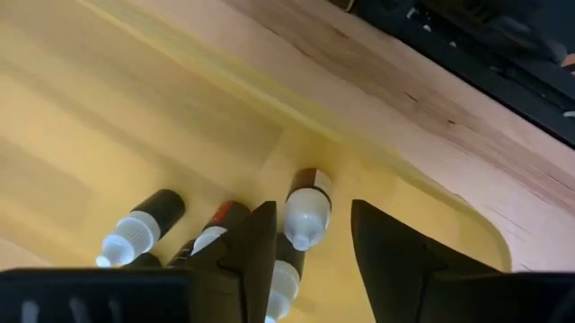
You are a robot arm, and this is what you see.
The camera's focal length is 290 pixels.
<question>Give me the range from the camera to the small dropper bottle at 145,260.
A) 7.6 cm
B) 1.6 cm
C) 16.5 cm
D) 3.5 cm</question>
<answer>C</answer>
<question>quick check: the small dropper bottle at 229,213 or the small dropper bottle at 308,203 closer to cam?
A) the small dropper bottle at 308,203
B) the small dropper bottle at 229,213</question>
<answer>A</answer>
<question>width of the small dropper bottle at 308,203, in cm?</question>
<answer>1.8 cm</answer>
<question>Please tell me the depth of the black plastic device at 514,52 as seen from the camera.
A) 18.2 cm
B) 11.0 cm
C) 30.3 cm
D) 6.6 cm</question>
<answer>B</answer>
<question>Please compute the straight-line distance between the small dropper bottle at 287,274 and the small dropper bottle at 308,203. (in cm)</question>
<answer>3.1 cm</answer>
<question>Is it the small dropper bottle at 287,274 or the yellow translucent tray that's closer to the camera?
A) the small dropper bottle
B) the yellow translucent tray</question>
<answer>A</answer>
